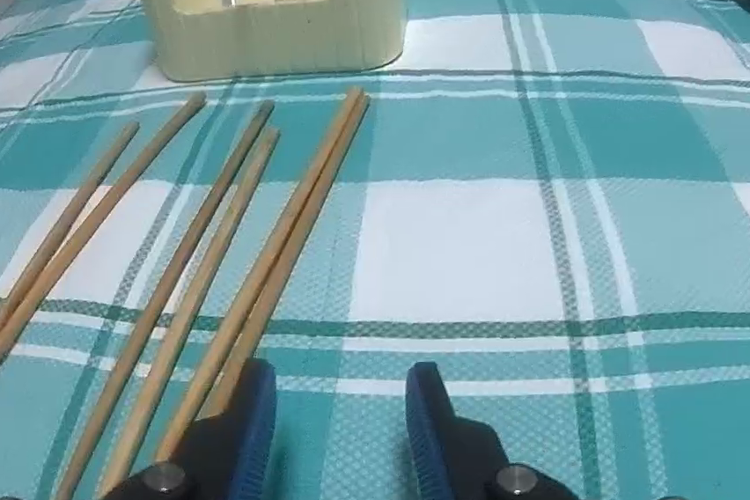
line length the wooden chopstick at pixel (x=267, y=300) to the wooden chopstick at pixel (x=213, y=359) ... 31 mm
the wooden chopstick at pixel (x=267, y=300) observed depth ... 197 mm
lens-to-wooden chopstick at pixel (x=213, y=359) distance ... 179 mm
